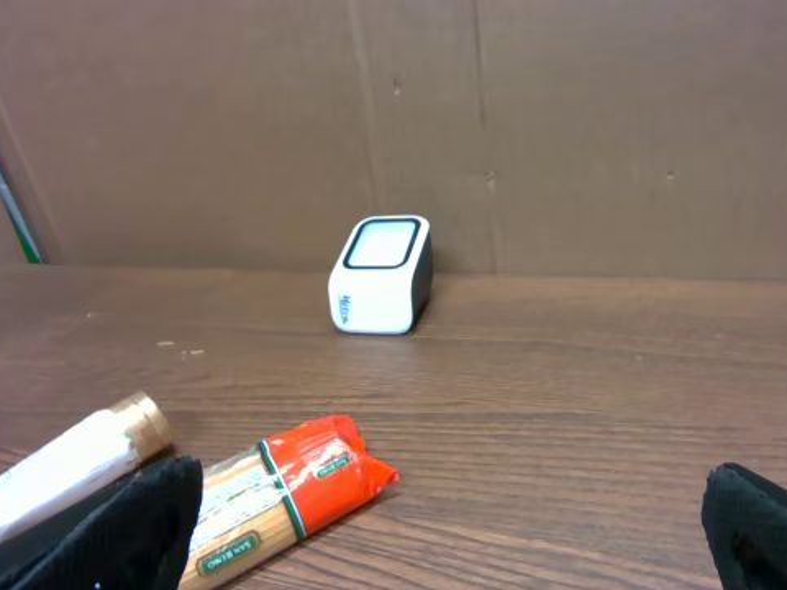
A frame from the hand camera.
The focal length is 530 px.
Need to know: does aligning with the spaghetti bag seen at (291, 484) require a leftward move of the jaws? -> Yes.
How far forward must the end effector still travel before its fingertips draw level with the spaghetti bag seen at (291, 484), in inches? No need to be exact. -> 7 in.
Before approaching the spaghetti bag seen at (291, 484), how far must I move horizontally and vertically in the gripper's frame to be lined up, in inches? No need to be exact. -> 4 in left, 6 in down.
